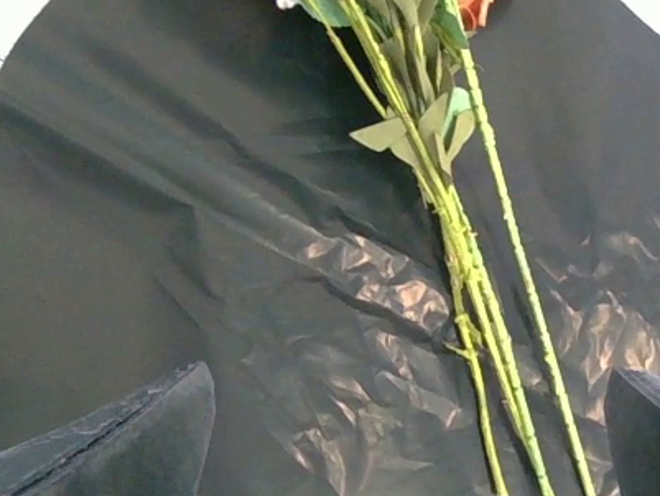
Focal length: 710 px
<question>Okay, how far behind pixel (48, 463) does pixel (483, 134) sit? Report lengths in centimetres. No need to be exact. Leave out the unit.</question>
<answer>28</answer>
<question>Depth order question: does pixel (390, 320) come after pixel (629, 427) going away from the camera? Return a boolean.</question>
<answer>True</answer>
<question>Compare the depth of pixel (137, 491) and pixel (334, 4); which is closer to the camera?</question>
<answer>pixel (137, 491)</answer>
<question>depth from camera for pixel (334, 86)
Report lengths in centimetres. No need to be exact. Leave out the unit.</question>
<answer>38</answer>
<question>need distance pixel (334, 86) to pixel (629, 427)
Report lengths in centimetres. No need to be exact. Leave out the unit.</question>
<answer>28</answer>
